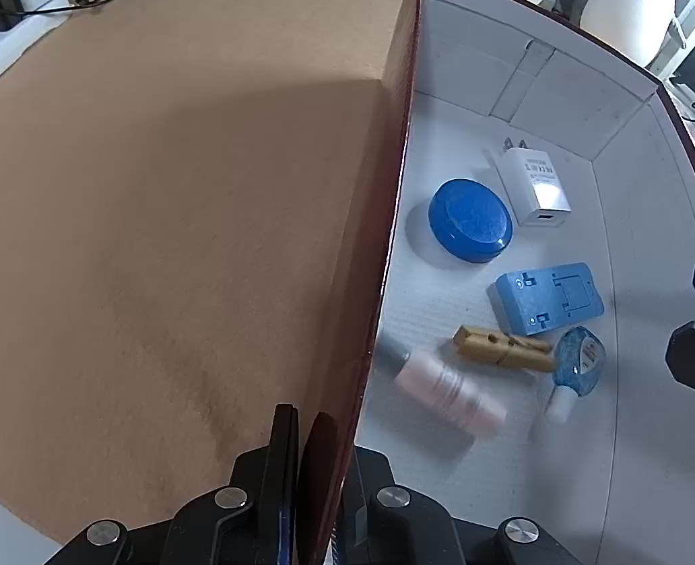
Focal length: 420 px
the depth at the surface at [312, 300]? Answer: Close to 20 cm.
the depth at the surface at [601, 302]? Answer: Close to 23 cm.
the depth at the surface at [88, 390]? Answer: Close to 16 cm.
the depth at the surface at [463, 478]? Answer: Close to 18 cm.
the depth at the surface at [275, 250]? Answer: Close to 21 cm.
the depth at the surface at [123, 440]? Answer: Close to 15 cm.
